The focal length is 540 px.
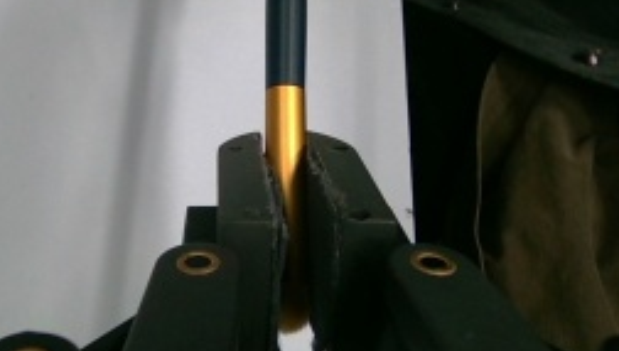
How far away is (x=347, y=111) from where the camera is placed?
0.732 ft

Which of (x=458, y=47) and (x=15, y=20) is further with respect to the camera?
(x=458, y=47)

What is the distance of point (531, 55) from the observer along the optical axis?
319 millimetres

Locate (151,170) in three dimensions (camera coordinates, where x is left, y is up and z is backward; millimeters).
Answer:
(61, 2, -200)

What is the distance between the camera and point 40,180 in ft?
0.62

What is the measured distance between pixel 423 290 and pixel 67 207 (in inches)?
6.29

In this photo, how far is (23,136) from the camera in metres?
0.19

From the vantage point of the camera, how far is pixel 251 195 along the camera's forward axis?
8.7 centimetres

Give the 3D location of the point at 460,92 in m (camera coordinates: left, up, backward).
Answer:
(-0.095, 0.054, -0.353)

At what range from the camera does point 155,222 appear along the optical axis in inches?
7.71

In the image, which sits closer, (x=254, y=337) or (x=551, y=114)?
(x=254, y=337)

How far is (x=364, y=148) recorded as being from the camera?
0.22 meters

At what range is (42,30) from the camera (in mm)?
203

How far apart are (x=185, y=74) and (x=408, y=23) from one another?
0.22 meters

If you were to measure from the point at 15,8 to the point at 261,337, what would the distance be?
19.0cm

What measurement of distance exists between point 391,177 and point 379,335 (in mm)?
142

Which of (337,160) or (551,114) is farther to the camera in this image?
(551,114)
